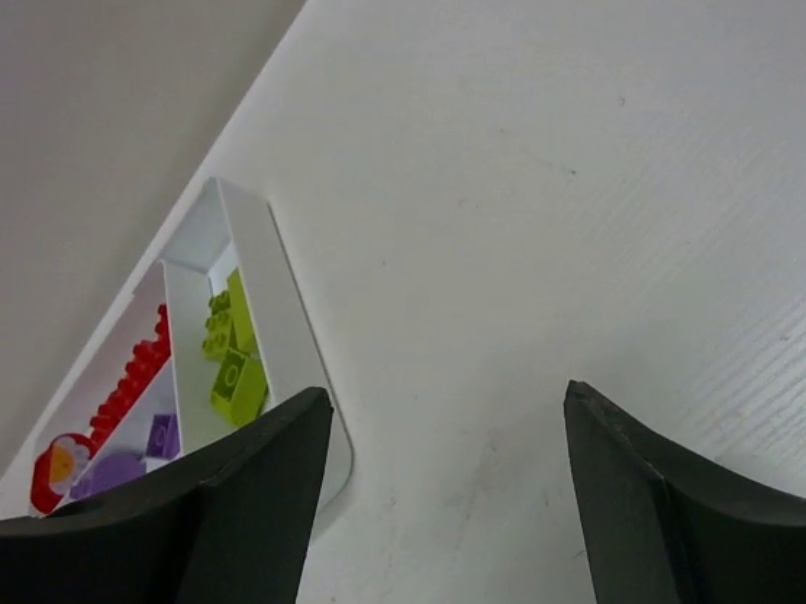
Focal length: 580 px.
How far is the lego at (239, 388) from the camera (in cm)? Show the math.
Physical size ≈ 4.2 cm
Edge pixels: (227, 419), (253, 356)
Size in pixels = sqrt((253 - 227)^2 + (419 - 356)^2) = 68 px
Depth = focal length * physical size / size in pixels = 580 * 4.2 / 68 = 35.8 cm
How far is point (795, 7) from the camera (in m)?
0.218
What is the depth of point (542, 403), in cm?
24.0
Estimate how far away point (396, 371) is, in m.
0.301
